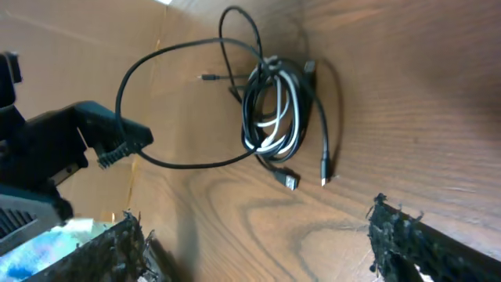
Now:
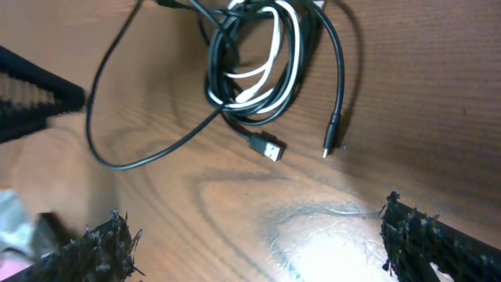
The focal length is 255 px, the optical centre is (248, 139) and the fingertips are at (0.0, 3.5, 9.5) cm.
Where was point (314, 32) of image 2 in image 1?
[310, 88]
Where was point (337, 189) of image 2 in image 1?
[337, 208]
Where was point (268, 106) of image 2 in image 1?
[285, 147]
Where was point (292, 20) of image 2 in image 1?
[291, 83]
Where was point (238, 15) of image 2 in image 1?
[255, 83]
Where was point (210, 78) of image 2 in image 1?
[245, 129]
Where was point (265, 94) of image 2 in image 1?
[282, 138]
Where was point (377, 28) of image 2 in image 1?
[351, 80]
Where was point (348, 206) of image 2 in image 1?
[345, 222]
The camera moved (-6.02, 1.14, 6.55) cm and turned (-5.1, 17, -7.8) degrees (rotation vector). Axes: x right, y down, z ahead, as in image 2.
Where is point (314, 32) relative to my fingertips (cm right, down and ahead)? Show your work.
In image 1: (310, 88)
Lens distortion: small
With the camera's turn undone = (310, 88) rotated by (5.1, -17, 7.8) degrees = (242, 70)
Disparity in x = 242 - 314 = -72 px
Pixels from centre = 242 - 248 = -6 px
Depth = (focal length * move right - pixels from centre * move ahead) / disparity = (255 * (-6.02) - (-6) * 6.55) / (-72) = (-1535.1 - (-39.3)) / (-72) = -1495.8 / (-72) = 20.8 cm
Right of the camera = (x - centre x) * depth / focal length = (314 - 248) * 20.8 / 255 = 5.4 cm
Down from the camera = (y - centre y) * depth / focal length = (32 - 139) * 20.8 / 255 = -8.7 cm
Offset = (right, down, depth) - fingertips = (5.4, -8.7, 20.8) - (0.0, 3.5, 9.5) = (5.4, -12.2, 11.3) cm
Between the fingers? no
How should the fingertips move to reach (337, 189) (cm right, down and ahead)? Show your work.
In image 1: (337, 208)
Lens distortion: small
With the camera's turn undone = (337, 208) rotated by (5.1, -17, 7.8) degrees = (249, 187)
Disparity in x = 249 - 337 = -88 px
Pixels from centre = 249 - 248 = 1 px
Depth = (focal length * move right - pixels from centre * move ahead) / disparity = (255 * (-6.02) - 1 * 6.55) / (-88) = (-1535.1 - 6.55) / (-88) = -1541.65 / (-88) = 17.5 cm
Right of the camera = (x - centre x) * depth / focal length = (337 - 248) * 17.5 / 255 = 6.1 cm
Down from the camera = (y - centre y) * depth / focal length = (189 - 139) * 17.5 / 255 = 3.4 cm
Offset = (right, down, depth) - fingertips = (6.1, 3.4, 17.5) - (0.0, 3.5, 9.5) = (6.1, -0.1, 8.0) cm
Between the fingers? no
